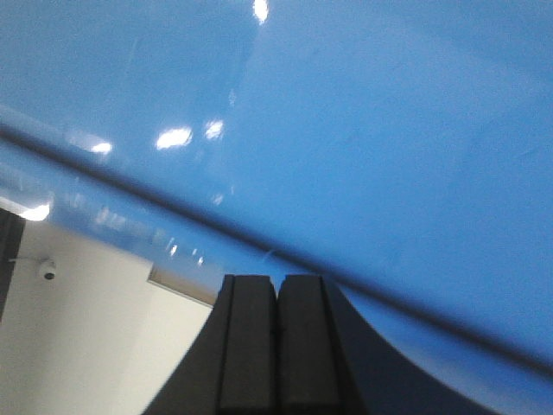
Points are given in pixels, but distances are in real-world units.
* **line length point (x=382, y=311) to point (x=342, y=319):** 11.0 centimetres
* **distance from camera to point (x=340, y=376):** 7.2 centimetres
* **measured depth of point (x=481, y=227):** 19.3 centimetres
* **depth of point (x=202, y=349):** 7.9 centimetres
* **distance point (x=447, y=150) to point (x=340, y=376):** 15.0 centimetres
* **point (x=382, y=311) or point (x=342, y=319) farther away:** point (x=382, y=311)
